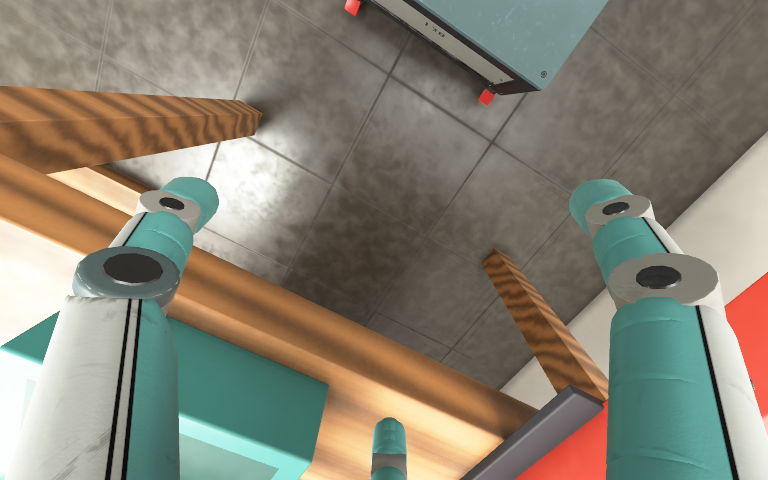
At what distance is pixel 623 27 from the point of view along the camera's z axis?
0.773 m

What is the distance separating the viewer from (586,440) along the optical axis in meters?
0.235

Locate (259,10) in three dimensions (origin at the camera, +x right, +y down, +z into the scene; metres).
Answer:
(-0.319, -0.587, 0.776)

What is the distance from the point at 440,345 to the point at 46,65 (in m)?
1.504

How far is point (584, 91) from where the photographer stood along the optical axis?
83.2 centimetres

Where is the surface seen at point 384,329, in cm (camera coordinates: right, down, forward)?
(0.2, 34.5, 116.9)

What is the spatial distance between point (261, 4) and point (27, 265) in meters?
0.838

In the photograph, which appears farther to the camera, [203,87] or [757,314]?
[203,87]

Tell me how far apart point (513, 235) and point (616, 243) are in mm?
973

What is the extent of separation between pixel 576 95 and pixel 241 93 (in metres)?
0.932

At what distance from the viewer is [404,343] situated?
1194 millimetres

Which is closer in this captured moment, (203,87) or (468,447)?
(468,447)

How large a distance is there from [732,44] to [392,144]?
0.909 metres

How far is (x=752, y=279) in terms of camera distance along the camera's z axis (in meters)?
0.736

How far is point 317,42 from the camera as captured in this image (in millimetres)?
801

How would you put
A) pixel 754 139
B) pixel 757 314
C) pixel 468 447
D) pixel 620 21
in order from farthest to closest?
pixel 754 139, pixel 620 21, pixel 468 447, pixel 757 314

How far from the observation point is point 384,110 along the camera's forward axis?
2.830ft

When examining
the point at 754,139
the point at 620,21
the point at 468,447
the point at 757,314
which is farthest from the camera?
the point at 754,139

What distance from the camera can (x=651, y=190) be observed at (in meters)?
0.935

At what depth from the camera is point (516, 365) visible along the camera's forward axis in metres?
1.226

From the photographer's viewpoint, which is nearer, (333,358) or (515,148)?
(333,358)

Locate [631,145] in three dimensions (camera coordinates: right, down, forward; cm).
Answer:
(72.2, -27.6, 88.5)

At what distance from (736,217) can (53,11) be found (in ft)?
6.216
